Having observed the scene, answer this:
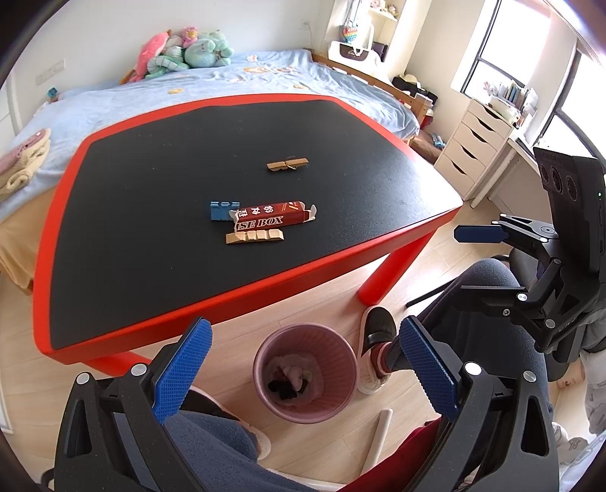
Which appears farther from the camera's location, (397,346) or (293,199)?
(397,346)

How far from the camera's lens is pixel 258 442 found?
0.41 metres

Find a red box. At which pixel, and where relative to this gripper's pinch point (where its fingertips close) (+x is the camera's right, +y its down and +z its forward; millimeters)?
[271, 215], offset (-36, -78, 111)

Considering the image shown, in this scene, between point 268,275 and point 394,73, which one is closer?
point 268,275

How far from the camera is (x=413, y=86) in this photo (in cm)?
151.9

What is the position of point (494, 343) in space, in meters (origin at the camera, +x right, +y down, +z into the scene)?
(0.224, 0.103, 0.195)

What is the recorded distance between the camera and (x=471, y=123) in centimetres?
104.8

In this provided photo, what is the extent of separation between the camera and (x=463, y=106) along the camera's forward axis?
141.8 centimetres

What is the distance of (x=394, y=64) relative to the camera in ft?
4.81

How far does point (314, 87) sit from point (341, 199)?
35.08 inches

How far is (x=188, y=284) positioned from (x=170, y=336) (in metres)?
0.06

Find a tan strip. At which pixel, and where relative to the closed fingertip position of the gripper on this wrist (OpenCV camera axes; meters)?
(254, 237), offset (-0.052, -0.055, 0.102)

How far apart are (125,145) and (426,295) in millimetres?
900

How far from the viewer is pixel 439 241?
1.03 m

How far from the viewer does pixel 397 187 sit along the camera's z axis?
35.1 centimetres

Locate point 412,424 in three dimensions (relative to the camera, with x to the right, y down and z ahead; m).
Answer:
(0.332, 0.524, 0.532)

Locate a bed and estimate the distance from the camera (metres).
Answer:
[227, 87], 0.686 metres

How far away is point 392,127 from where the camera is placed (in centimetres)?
81.0

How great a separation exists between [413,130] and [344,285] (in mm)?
749

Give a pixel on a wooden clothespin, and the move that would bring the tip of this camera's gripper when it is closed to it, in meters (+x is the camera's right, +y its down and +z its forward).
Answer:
[287, 165], offset (-0.025, -0.163, 0.179)

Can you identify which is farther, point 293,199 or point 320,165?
point 320,165

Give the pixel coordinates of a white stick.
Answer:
(378, 435)

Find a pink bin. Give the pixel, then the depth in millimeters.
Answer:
(306, 372), 569 millimeters
